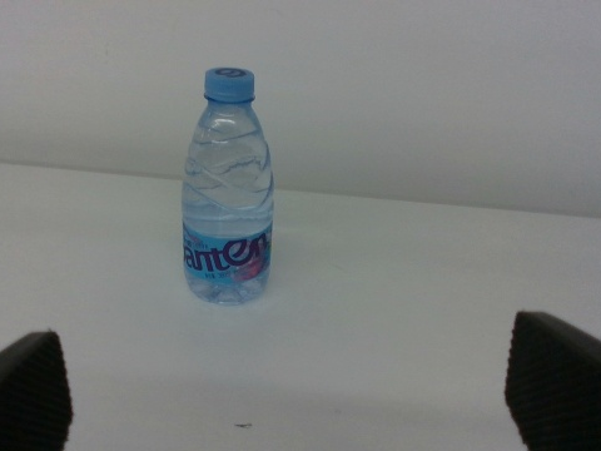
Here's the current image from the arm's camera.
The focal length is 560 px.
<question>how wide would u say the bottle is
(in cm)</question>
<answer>5.9 cm.</answer>
